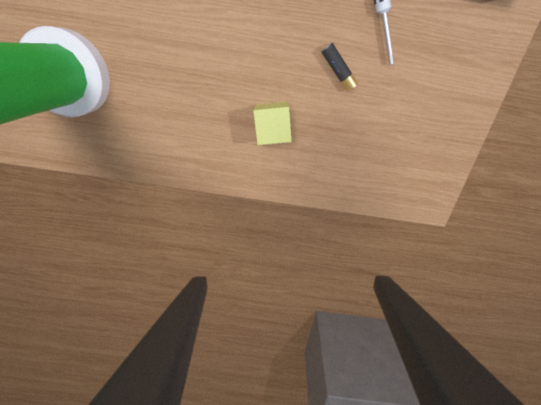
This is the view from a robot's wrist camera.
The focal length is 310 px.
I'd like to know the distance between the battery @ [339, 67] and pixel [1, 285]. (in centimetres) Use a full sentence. Pixel [1, 285] lies at a distance from the battery @ [339, 67] of about 197.9 centimetres.
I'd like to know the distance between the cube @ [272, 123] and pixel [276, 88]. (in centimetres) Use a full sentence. Pixel [276, 88] lies at a distance from the cube @ [272, 123] of about 4.9 centimetres.
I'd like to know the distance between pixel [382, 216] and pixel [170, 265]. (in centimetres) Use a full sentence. Pixel [170, 265] lies at a distance from pixel [382, 216] of about 126.1 centimetres.
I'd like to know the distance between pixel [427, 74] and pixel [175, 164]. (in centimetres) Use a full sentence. Pixel [175, 164] lies at a distance from pixel [427, 74] of about 30.9 centimetres.
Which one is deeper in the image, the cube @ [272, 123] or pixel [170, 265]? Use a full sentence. For pixel [170, 265] versus the cube @ [272, 123], the deeper object is pixel [170, 265].
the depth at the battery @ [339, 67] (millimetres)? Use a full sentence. From the lens, the battery @ [339, 67] is about 321 millimetres away.
